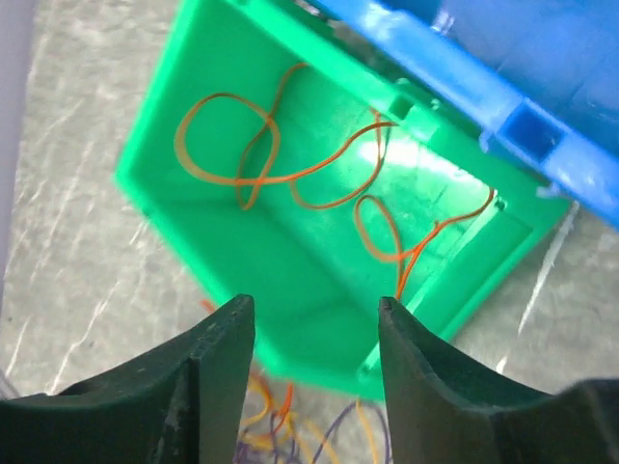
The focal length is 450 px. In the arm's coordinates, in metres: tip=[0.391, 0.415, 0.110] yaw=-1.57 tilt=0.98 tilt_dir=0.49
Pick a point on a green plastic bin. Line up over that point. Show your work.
Green plastic bin: pixel (278, 251)
Going straight down, the gripper lands at: (429, 276)
Gap right in the image ≈ -0.079 m
Gap up in the image ≈ 0.011 m
Image right, in the arm's axes = (cos(yaw), sin(yaw)) = (cos(-1.57), sin(-1.57)) = (0.001, -1.000)
Image up, in the arm's axes = (-sin(yaw), cos(yaw)) = (1.000, 0.001)
Move = gap right × image right + gap up × image up = -0.079 × (0.001, -1.000) + 0.011 × (1.000, 0.001) = (0.011, 0.079) m
Goal = tip + move = (0.391, 0.415) + (0.011, 0.079) = (0.402, 0.494) m
Distance to move = √(0.011² + 0.079²) = 0.080 m
Lined up to begin with (within 0.02 m)? 0.080 ≥ 0.02, so no
